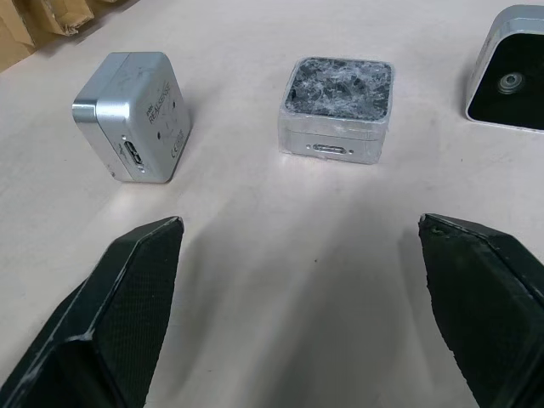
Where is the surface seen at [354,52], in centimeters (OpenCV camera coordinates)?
(5.1, -8.8, 19.4)

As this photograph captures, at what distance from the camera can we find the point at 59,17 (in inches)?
7.95

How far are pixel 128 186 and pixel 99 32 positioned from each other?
15.4 cm

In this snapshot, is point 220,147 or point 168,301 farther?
point 220,147

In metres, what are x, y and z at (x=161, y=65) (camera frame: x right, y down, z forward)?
(-0.042, -0.054, 0.130)

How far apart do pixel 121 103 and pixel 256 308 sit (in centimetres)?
8.4

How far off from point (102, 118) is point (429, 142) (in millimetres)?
131

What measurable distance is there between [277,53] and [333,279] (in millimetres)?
150

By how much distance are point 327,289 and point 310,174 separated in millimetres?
51

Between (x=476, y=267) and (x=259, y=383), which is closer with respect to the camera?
(x=476, y=267)

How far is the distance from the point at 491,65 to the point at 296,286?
0.372 feet

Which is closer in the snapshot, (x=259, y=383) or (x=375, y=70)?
(x=259, y=383)

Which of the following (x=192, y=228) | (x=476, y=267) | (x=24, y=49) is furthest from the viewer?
(x=24, y=49)

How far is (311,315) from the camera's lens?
10.4 centimetres

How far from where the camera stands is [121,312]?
0.206 feet

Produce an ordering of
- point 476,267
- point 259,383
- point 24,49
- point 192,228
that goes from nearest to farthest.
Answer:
1. point 476,267
2. point 259,383
3. point 192,228
4. point 24,49

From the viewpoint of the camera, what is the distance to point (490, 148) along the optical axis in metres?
0.139

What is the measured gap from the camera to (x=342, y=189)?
0.133 metres

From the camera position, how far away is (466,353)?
7.1 centimetres

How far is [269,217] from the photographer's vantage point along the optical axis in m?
0.127

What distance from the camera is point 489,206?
122mm

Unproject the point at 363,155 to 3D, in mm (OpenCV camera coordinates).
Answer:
(39, -19, 135)

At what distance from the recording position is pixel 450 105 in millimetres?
158
